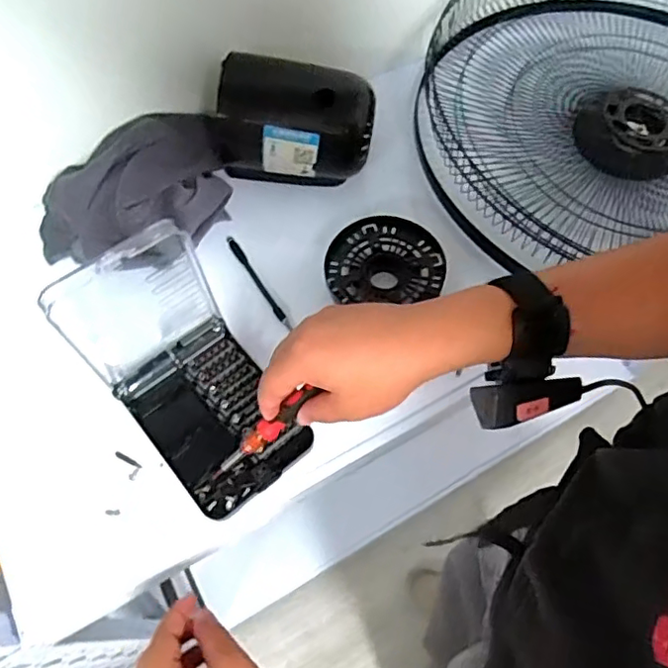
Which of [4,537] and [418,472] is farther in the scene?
[418,472]

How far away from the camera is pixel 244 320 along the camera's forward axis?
0.563 metres

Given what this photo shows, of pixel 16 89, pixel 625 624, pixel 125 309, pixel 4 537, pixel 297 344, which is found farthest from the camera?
pixel 16 89

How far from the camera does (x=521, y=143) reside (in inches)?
24.55

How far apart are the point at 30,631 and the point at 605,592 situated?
0.412 meters

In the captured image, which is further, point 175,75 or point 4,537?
point 175,75

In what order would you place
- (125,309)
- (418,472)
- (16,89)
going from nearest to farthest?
(125,309) < (16,89) < (418,472)

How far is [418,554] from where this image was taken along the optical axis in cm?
127.6

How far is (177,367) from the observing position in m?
0.520

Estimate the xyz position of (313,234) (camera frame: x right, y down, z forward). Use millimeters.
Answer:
(-22, -106, 616)

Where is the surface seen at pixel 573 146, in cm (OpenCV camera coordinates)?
(26.8, -20.9, 63.7)

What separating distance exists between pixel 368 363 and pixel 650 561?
182mm

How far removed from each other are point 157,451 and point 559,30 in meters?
0.671

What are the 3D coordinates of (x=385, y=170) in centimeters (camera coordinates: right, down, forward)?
(5.9, -18.7, 65.9)

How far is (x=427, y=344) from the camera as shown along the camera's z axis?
35.0cm

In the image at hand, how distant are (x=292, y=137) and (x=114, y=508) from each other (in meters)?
0.364

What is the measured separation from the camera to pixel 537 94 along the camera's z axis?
2.164 ft

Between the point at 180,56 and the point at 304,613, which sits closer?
the point at 180,56

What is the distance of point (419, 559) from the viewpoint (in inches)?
50.14

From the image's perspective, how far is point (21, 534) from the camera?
476 mm

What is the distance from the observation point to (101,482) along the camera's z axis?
0.493 metres

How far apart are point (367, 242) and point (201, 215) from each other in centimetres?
16.4

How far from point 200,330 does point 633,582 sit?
38.9cm
